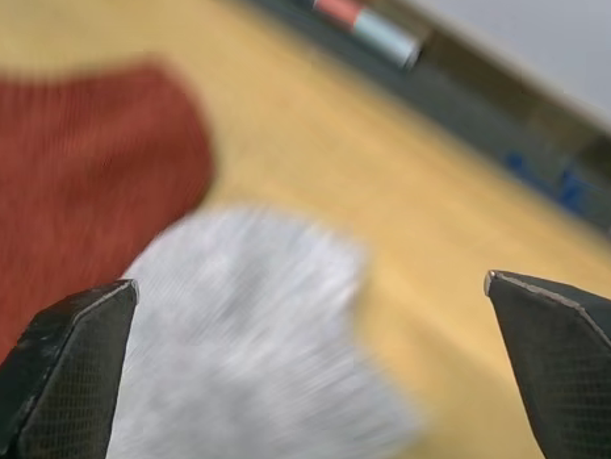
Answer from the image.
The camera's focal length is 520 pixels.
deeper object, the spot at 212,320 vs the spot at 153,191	spot at 153,191
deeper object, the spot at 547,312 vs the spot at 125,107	spot at 125,107
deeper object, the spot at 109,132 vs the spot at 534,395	spot at 109,132
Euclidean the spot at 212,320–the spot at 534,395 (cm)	9.2
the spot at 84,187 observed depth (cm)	17.7
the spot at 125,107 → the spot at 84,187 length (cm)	3.6
